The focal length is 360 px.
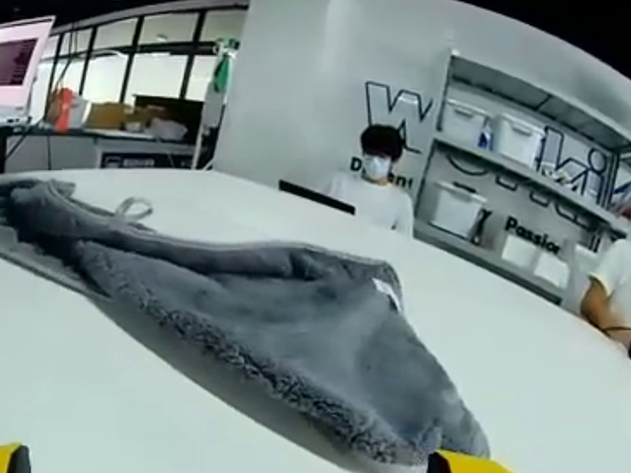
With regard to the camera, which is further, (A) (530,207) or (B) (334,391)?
(A) (530,207)

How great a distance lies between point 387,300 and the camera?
0.43 meters

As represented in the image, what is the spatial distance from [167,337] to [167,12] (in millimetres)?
4725

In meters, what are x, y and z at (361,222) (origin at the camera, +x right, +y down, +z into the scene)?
(0.140, -0.042, 1.085)

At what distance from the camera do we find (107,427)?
5.83 inches

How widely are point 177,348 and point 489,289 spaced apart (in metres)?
0.75

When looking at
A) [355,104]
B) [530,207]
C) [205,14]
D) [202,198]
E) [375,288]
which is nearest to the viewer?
[375,288]

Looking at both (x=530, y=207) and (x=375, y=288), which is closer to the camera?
(x=375, y=288)

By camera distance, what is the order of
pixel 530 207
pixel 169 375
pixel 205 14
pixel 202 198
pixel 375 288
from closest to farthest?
pixel 169 375, pixel 375 288, pixel 202 198, pixel 530 207, pixel 205 14

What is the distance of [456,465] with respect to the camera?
0.292 ft

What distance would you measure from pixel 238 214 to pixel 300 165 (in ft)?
7.08

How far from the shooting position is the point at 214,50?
11.489 ft

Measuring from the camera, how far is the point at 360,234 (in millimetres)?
889

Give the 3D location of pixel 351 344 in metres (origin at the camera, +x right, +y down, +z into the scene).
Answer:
(0.032, 0.089, 0.295)

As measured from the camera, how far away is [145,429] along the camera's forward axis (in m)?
0.16

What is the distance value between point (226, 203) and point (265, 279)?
0.45 metres

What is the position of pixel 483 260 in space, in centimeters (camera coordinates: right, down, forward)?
(109.7, 12.1, 216.0)

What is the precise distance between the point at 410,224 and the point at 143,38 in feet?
13.31

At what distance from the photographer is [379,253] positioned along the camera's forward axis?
0.74m

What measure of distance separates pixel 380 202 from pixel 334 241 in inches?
46.02

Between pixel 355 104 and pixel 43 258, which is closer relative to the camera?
pixel 43 258

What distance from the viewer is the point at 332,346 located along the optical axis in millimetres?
282

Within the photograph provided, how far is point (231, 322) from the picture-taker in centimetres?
27.1
